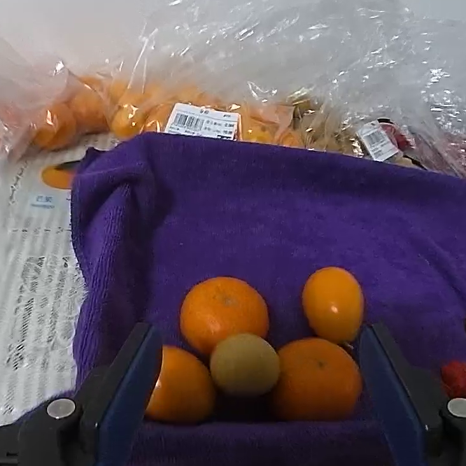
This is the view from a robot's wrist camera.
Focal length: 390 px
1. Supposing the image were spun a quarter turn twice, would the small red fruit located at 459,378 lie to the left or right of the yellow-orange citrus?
left
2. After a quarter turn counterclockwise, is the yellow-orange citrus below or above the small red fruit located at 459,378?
below
